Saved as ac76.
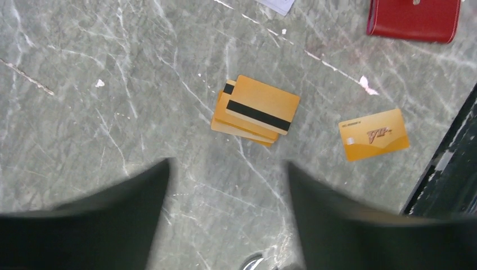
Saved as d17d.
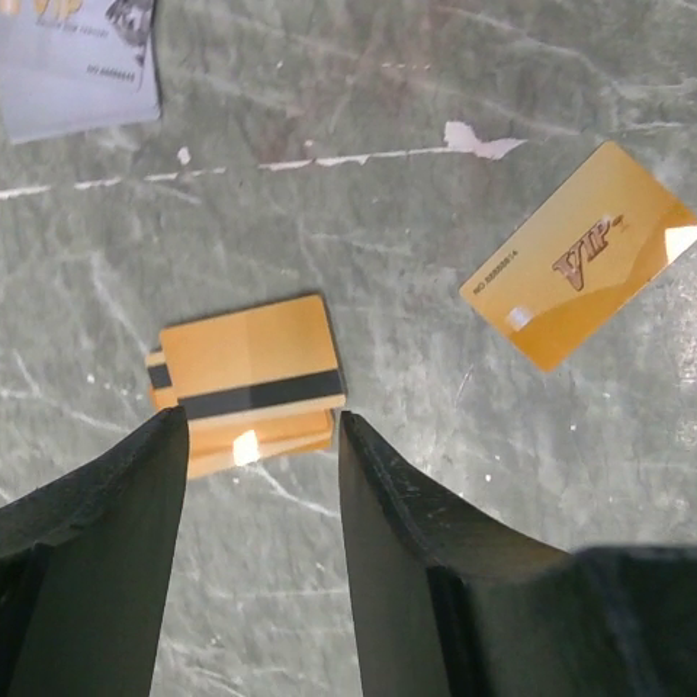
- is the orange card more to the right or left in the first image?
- right
